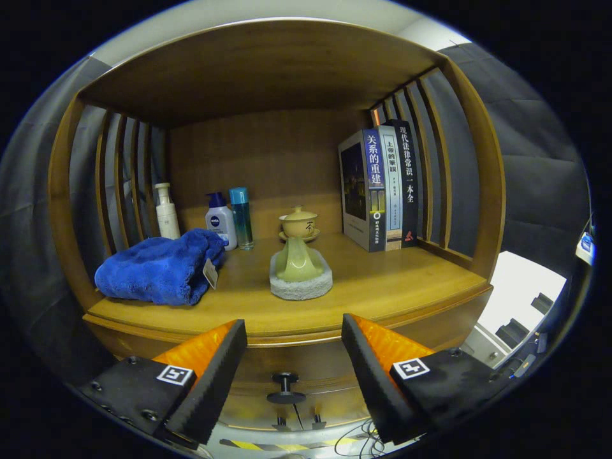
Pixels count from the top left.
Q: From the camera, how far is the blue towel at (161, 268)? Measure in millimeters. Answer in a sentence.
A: The camera's distance to the blue towel at (161, 268) comes out to 177 mm.
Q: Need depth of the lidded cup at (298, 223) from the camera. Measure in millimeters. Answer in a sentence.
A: From the viewpoint of this photo, the lidded cup at (298, 223) is 397 mm away.
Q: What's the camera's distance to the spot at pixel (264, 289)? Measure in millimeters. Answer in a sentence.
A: The photo places the spot at pixel (264, 289) at a depth of 235 mm.
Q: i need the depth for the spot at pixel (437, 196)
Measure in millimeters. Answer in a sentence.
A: Judging by eye, the spot at pixel (437, 196) is 292 mm from the camera.
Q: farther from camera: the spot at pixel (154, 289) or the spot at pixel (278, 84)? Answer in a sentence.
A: Between the spot at pixel (278, 84) and the spot at pixel (154, 289), the one that lies farther from the camera is the spot at pixel (278, 84).
